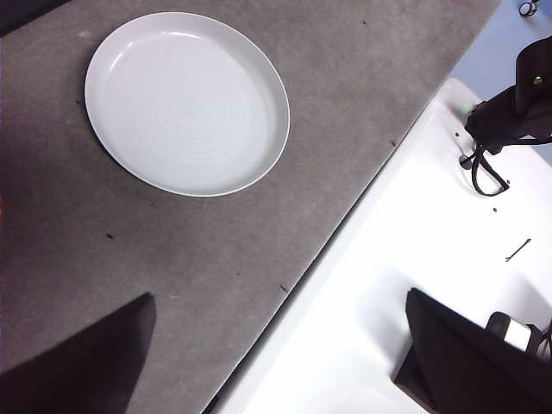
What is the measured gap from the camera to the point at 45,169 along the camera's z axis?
320 mm

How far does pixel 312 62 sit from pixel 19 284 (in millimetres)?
358

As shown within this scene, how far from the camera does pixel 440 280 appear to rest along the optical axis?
434mm

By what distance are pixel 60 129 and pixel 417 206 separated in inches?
14.43

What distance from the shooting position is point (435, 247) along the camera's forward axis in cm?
44.4

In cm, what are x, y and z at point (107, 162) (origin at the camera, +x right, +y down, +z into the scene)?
(-15.1, -3.9, 33.9)

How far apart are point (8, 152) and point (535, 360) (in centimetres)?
36.5

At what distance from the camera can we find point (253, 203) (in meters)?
0.379

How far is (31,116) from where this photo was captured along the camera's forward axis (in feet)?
1.072

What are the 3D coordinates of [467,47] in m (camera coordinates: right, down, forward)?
(0.261, -0.226, 0.558)

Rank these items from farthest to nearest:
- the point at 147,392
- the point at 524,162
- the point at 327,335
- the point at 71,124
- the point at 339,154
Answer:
1. the point at 524,162
2. the point at 339,154
3. the point at 327,335
4. the point at 71,124
5. the point at 147,392

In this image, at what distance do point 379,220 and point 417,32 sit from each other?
0.279 m

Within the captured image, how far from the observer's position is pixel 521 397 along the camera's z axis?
0.232ft

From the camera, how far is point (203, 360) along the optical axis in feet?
1.071

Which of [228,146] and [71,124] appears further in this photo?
[228,146]

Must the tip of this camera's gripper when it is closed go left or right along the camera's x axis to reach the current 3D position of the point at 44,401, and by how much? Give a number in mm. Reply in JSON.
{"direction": "left", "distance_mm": 46}

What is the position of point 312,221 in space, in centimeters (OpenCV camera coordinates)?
(3.1, 1.4, 39.8)

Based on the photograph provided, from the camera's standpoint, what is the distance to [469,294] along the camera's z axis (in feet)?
1.457

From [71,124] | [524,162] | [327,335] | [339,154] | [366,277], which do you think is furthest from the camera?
[524,162]

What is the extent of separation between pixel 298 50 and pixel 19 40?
272 millimetres

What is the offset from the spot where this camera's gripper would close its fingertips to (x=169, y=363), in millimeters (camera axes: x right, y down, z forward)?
(-92, 96, 194)

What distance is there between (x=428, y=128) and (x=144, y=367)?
0.407 meters

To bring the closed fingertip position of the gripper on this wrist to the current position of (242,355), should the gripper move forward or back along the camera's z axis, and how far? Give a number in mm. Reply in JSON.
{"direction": "forward", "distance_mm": 215}

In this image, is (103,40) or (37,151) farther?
(103,40)

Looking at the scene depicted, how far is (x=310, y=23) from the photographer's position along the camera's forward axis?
18.28 inches

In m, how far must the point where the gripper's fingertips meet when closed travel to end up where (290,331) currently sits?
0.251

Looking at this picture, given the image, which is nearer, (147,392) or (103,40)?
(147,392)
